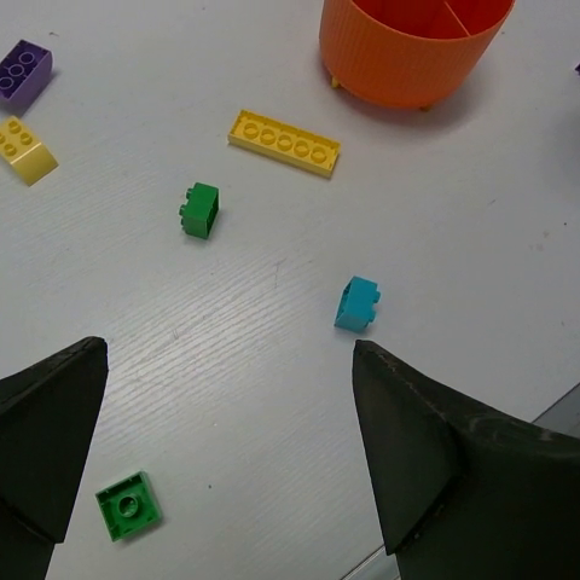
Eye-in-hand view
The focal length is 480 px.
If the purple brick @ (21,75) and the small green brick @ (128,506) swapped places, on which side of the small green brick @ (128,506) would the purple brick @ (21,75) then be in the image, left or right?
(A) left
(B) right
B
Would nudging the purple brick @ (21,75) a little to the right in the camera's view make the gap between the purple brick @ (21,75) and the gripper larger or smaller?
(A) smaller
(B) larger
A
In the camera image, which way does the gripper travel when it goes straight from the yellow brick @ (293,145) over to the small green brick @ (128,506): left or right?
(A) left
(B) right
A
